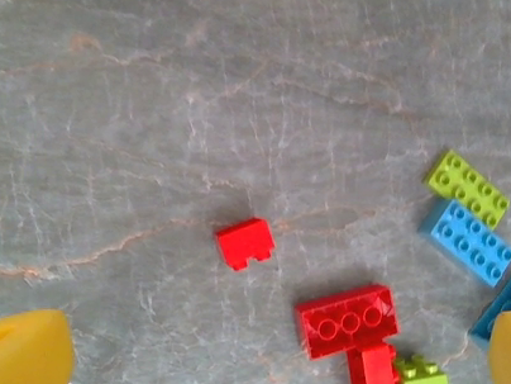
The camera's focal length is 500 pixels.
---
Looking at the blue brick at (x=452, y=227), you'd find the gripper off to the left in this shot.
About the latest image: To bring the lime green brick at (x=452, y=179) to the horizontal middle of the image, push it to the left.
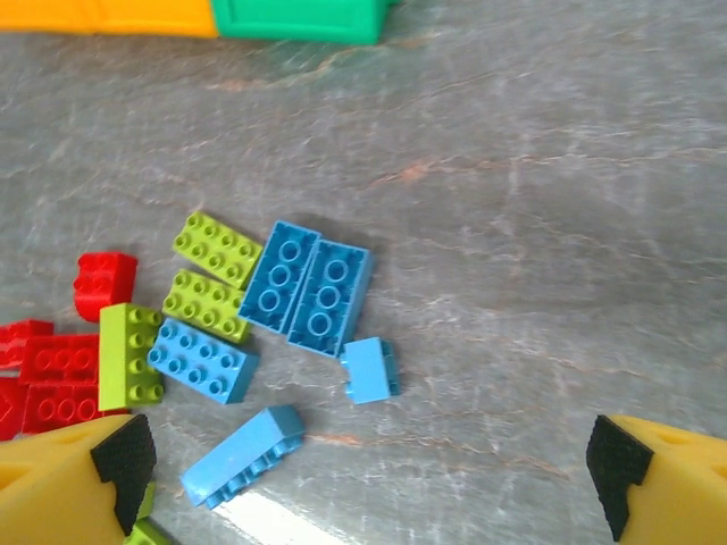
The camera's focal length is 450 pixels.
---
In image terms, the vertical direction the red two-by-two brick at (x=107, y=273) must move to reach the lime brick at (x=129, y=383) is down.
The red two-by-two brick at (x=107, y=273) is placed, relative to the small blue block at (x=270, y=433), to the left in this shot.
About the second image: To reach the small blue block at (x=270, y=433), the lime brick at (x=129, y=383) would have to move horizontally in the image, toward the right.
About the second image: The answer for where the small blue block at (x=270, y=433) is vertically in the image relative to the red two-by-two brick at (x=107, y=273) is down.
